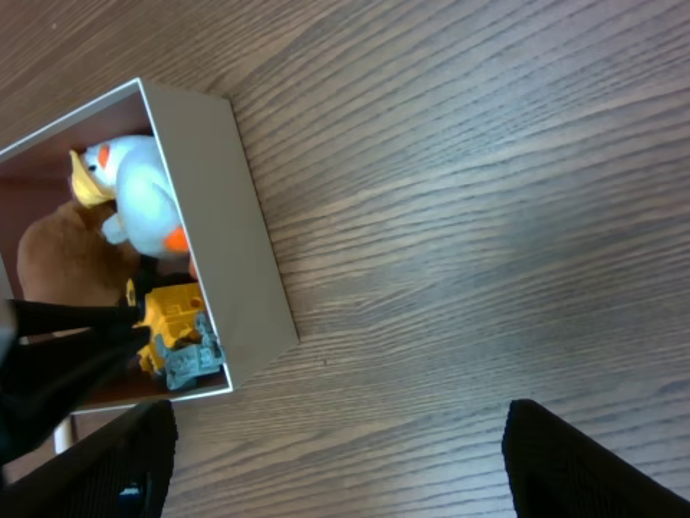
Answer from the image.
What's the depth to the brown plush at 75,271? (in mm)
343
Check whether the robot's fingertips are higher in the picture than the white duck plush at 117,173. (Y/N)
N.
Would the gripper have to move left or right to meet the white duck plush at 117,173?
left
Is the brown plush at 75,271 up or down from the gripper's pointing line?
down
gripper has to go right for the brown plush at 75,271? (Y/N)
N.
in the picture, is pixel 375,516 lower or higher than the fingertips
Lower.
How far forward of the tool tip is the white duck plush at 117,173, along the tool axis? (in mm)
251
